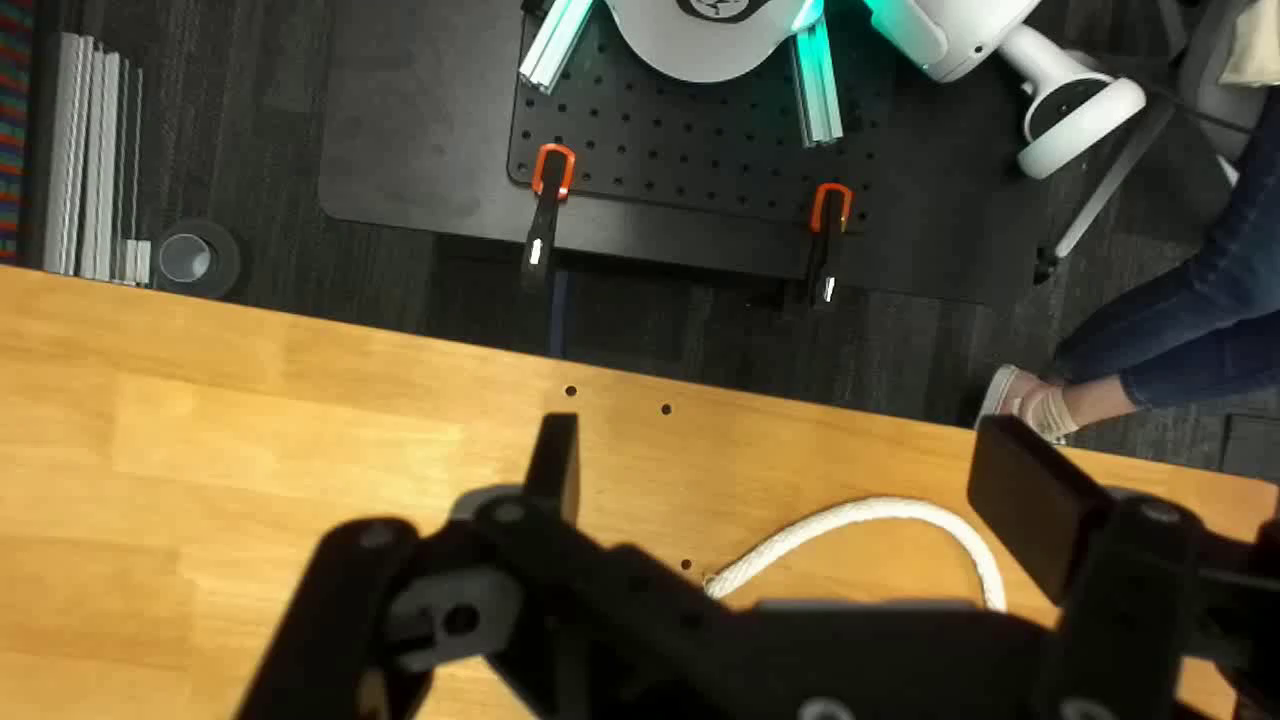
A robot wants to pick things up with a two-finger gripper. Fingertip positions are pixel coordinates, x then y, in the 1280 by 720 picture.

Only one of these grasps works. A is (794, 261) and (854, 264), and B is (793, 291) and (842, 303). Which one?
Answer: A

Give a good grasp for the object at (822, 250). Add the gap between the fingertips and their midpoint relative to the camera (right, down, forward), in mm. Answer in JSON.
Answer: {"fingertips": [[800, 234], [849, 241]], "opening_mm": 44, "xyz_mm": [159, -109, 632]}

